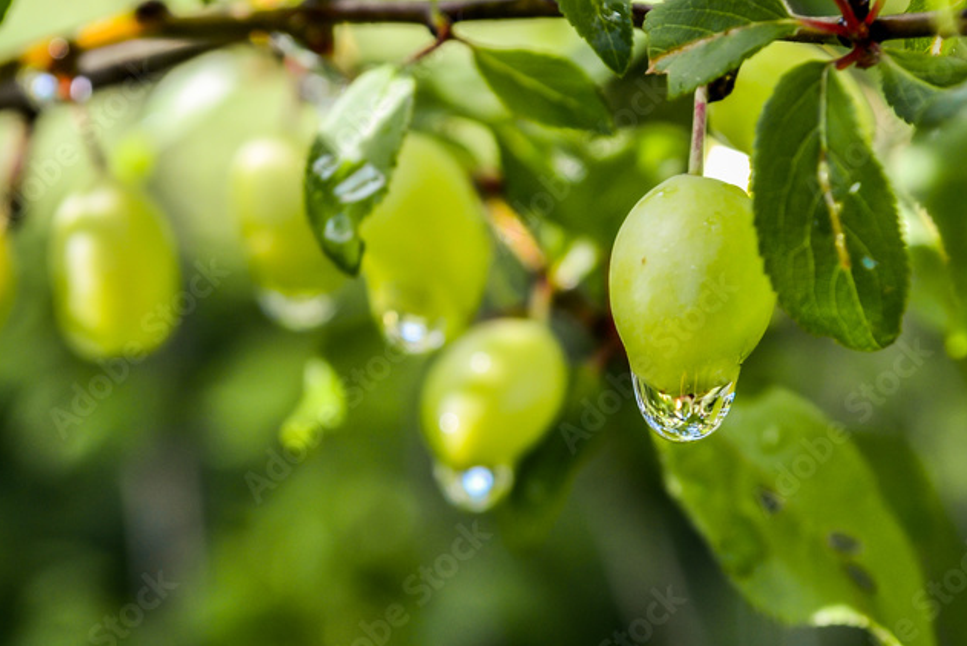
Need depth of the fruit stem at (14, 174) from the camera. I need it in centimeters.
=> 21.5 centimeters
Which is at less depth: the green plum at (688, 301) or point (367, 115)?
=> The green plum at (688, 301)
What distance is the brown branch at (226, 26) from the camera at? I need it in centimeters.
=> 18.0 centimeters
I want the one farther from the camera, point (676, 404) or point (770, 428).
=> Point (770, 428)
